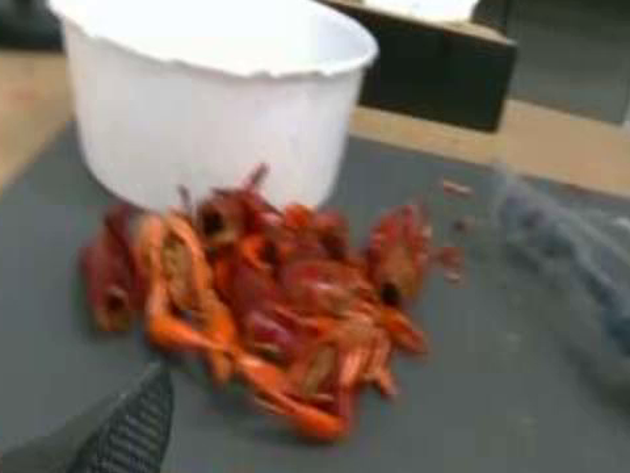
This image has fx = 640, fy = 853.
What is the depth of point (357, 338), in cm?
32.4
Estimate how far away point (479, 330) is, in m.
0.410
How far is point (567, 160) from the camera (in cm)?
71.0
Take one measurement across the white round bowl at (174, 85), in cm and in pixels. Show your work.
Physical size ≈ 19.2 cm
Opposite edges: (72, 85), (358, 85)
Size in the image = 358 − 72 = 286 px
